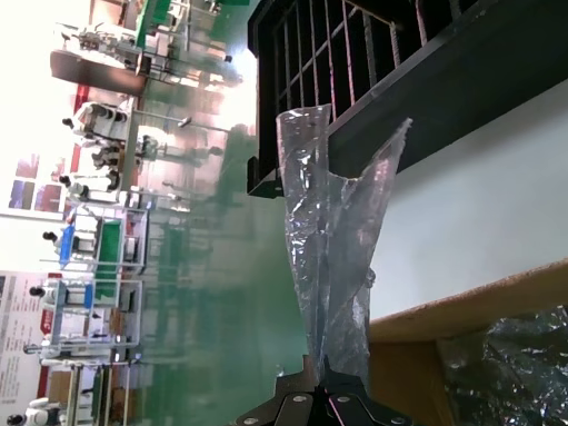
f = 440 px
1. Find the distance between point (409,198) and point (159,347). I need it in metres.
5.01 metres
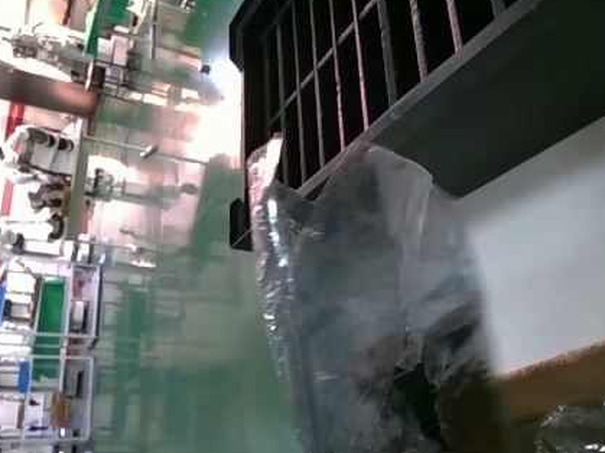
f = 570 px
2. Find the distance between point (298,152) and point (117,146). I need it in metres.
5.95 metres
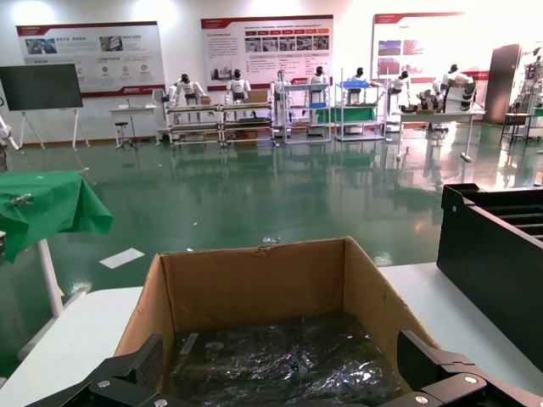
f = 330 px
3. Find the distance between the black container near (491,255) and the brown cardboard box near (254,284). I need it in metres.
0.34 metres
